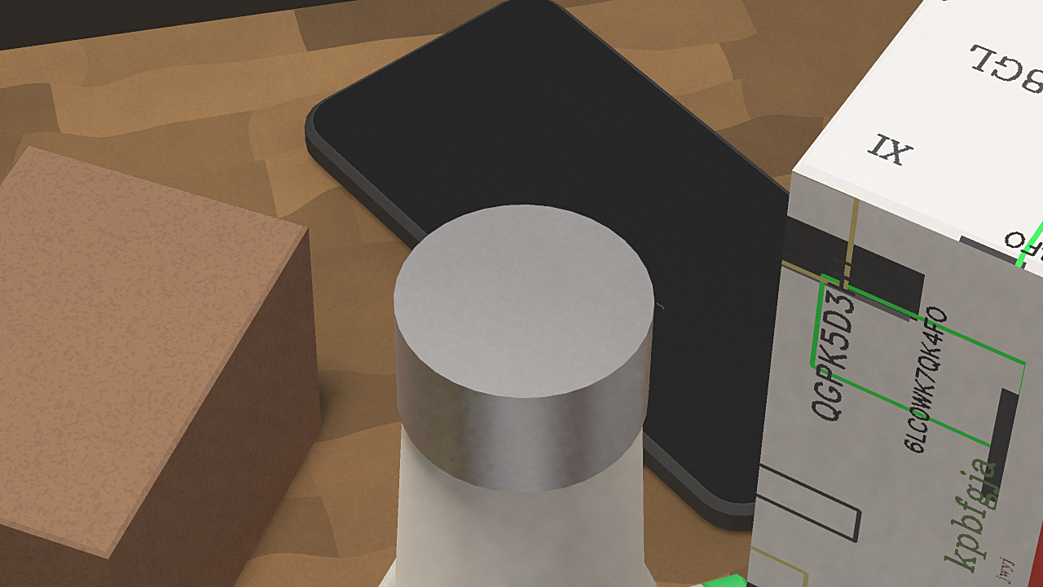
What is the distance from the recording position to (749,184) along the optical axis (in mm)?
664

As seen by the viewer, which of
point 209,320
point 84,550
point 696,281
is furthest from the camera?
point 696,281

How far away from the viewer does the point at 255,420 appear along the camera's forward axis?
0.580m

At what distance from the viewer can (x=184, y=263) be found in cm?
57.0

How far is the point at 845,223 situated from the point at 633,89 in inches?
15.49

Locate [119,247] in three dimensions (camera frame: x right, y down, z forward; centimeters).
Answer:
(-7.8, -0.9, 57.3)

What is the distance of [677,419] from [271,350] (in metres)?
0.092

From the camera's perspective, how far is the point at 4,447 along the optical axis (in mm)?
539

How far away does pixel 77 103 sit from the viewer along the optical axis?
69.1cm

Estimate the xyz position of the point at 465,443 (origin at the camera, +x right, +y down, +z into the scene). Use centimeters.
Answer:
(-0.6, 1.7, 33.7)

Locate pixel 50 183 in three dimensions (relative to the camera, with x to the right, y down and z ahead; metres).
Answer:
(-0.093, -0.022, 0.584)

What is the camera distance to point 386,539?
60.5 cm

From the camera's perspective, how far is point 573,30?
2.288 ft

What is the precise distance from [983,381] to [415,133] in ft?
1.266

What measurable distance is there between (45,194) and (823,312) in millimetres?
306

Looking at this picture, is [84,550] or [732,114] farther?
[732,114]

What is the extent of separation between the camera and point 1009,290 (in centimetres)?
28.6

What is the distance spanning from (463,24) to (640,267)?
0.362 meters

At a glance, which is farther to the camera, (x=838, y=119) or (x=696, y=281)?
(x=696, y=281)

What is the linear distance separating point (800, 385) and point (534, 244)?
0.045m

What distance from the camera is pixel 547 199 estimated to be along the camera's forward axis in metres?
0.660

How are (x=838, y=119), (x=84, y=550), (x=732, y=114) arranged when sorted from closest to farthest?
(x=838, y=119)
(x=84, y=550)
(x=732, y=114)

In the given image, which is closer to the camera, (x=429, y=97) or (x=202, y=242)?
(x=202, y=242)
